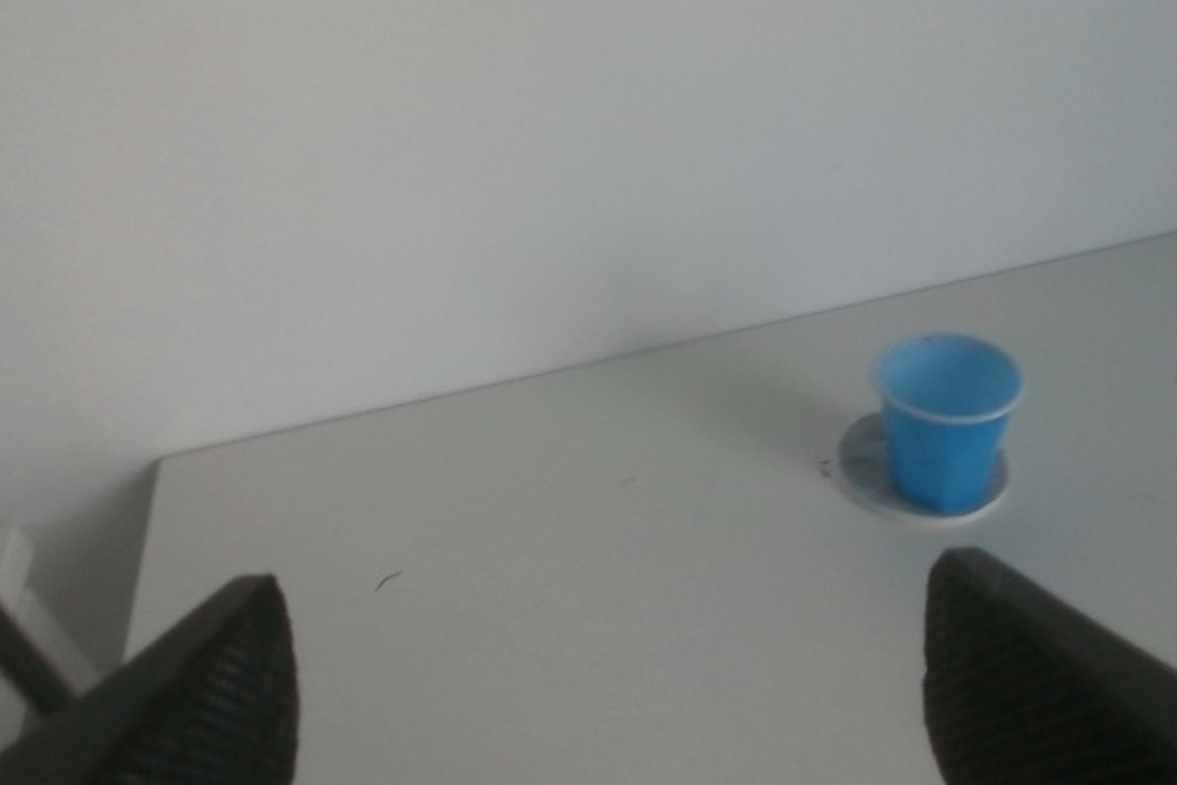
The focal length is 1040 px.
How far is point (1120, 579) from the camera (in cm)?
52.3
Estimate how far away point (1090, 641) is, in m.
0.093
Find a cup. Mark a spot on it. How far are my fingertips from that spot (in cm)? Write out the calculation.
Where the fingertips would meet: at (619, 643), depth ≈ 11.9 cm
Cup: at (948, 382), depth ≈ 54.2 cm
Forward = object depth − fingertip depth = 54.2 − 11.9 = 42.3 cm
Right of the fingertips ≈ 18.6 cm
Down from the fingertips ≈ -2.6 cm
Straight-line distance = √(forward² + right² + down²) = √(42.3² + 18.6² + (-2.6)²) = 46.3 cm
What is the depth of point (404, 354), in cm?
67.2
